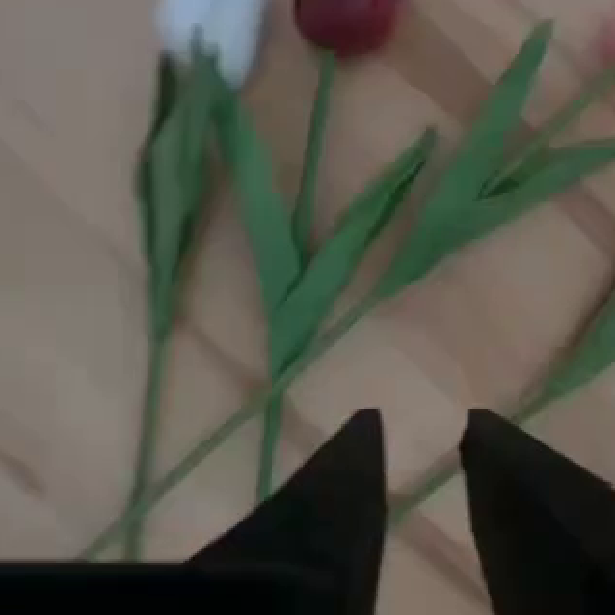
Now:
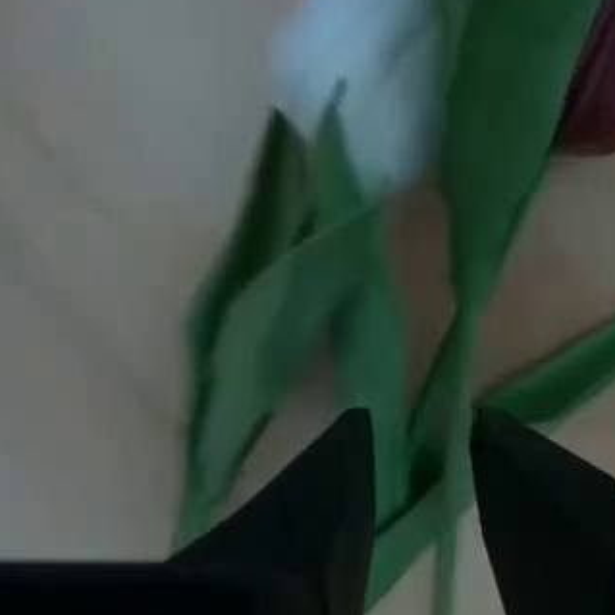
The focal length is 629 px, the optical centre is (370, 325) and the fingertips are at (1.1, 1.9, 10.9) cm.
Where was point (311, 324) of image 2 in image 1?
[205, 143]
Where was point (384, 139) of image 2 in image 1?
[235, 55]
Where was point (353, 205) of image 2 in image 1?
[224, 93]
